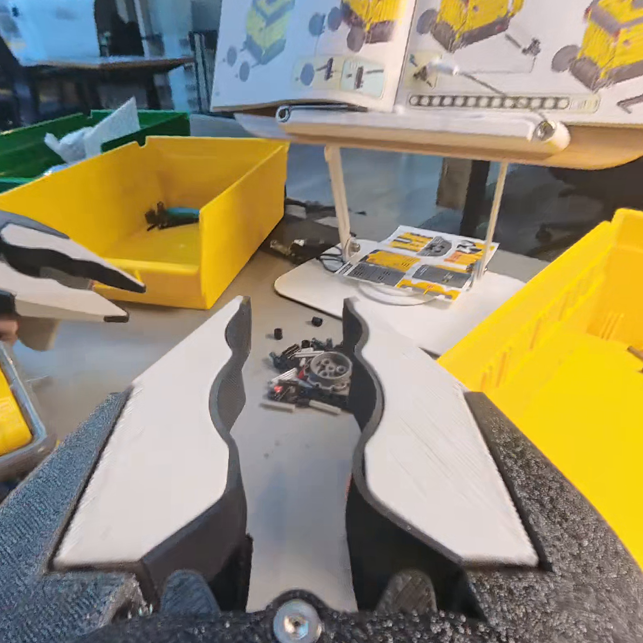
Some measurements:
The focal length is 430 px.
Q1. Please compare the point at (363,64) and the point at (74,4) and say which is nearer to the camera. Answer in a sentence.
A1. Checking the point at (363,64) against the point at (74,4), the one with less depth is the point at (363,64).

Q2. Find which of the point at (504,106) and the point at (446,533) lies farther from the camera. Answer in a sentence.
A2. In this photo, of the point at (504,106) and the point at (446,533), the more distant one is the point at (504,106).

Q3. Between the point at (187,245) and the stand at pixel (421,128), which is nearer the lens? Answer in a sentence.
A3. Between the stand at pixel (421,128) and the point at (187,245), the one that comes first in depth is the stand at pixel (421,128).

